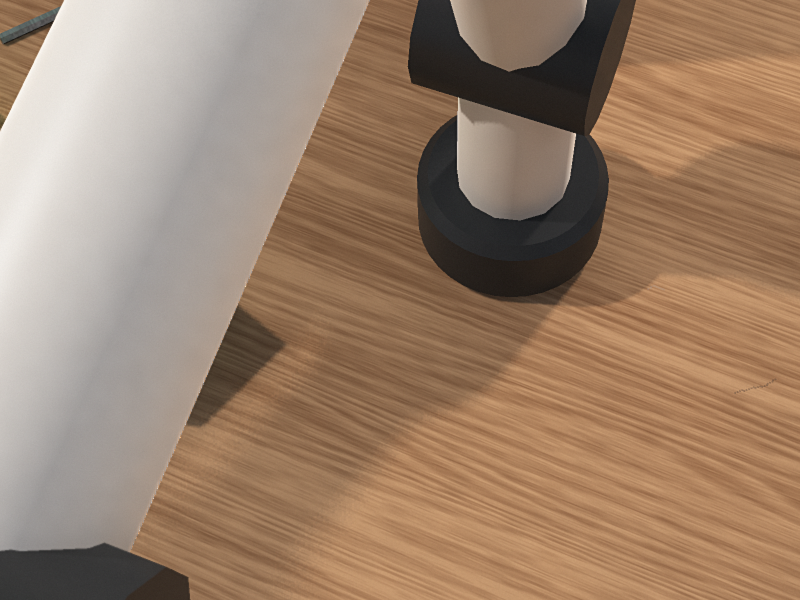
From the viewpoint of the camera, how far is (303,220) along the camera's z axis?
57.6cm

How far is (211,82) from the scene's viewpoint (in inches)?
7.98

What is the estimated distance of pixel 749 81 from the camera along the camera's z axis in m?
0.603

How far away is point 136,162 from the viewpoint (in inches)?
7.80

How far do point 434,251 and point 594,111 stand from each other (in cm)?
10.7

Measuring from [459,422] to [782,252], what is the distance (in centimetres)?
14.4

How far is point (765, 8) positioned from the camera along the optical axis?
0.621m

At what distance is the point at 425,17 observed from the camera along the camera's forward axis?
45.1 cm

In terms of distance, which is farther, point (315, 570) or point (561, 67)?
point (315, 570)

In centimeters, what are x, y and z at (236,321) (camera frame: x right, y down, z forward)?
(-6.2, 0.8, 55.5)

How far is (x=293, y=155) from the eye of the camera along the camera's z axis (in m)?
0.216

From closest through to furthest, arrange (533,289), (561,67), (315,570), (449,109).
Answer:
(561,67), (315,570), (533,289), (449,109)

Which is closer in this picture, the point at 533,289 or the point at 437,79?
the point at 437,79

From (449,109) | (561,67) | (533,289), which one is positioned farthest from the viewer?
(449,109)

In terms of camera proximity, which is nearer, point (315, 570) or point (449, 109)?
point (315, 570)

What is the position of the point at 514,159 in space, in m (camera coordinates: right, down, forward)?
(0.039, -0.048, 0.499)

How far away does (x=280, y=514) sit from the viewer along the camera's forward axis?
0.518m

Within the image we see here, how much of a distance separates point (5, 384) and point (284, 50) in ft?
0.200

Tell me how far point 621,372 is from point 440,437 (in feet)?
0.235

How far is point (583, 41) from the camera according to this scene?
43.9 centimetres

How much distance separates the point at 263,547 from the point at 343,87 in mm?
200

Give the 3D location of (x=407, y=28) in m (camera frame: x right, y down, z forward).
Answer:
(0.003, -0.115, 0.621)

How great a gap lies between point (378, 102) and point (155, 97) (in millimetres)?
407
